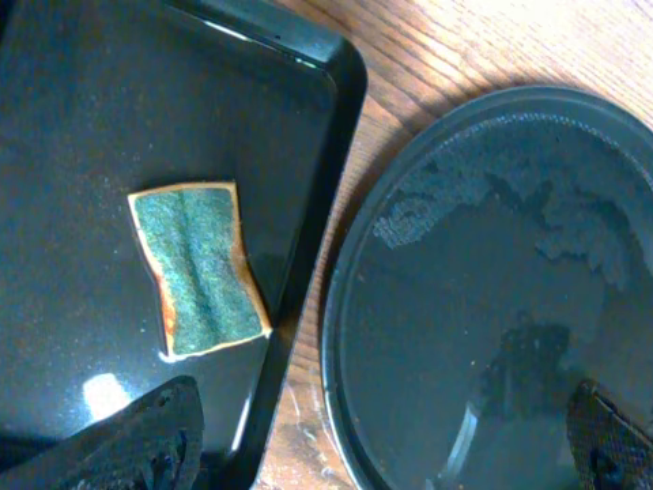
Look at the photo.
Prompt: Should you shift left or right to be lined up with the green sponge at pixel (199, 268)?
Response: left

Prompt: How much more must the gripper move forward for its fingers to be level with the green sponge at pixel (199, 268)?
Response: 5.5 in in the pointing direction.

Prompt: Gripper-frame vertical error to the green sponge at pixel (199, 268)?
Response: You'd move 1.8 in down.

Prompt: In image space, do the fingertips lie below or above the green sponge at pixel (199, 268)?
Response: The fingertips appear below the green sponge at pixel (199, 268) in the image.

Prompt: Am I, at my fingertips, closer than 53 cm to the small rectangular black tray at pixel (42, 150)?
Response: yes

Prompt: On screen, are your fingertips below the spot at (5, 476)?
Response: No.

